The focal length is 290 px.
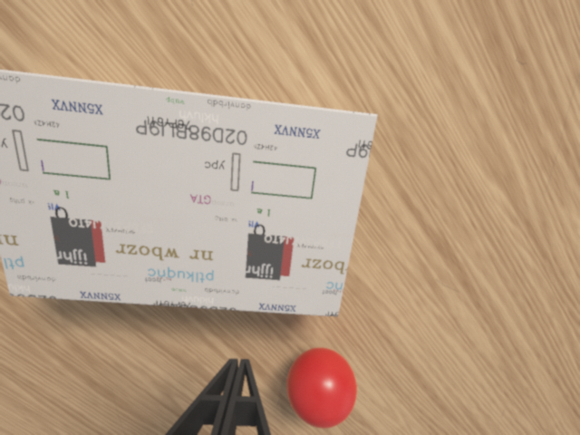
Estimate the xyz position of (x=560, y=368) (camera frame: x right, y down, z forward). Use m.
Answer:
(0.216, 0.120, 0.231)

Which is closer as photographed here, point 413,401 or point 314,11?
point 314,11

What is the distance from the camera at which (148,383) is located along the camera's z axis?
0.22m

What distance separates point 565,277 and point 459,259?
8.0 cm

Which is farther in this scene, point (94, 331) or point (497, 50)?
point (94, 331)

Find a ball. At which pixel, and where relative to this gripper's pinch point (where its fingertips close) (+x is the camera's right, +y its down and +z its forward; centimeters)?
[322,388], offset (4.0, 4.2, 5.6)

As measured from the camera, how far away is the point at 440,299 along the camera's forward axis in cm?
20.4

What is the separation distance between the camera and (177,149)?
124 millimetres

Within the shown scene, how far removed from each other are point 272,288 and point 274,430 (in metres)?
0.17

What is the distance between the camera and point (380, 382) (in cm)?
22.8

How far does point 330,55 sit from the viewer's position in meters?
0.15

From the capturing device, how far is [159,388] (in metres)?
0.22

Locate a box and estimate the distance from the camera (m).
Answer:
(177, 196), 0.131 m

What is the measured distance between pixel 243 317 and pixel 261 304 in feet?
0.19

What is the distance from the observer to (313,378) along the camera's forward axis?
7.00 inches

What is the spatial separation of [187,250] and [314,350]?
0.377 ft

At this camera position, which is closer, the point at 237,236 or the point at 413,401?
the point at 237,236

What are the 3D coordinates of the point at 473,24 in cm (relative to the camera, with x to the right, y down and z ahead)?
(9.4, -9.9, 14.9)

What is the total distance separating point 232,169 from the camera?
128 mm
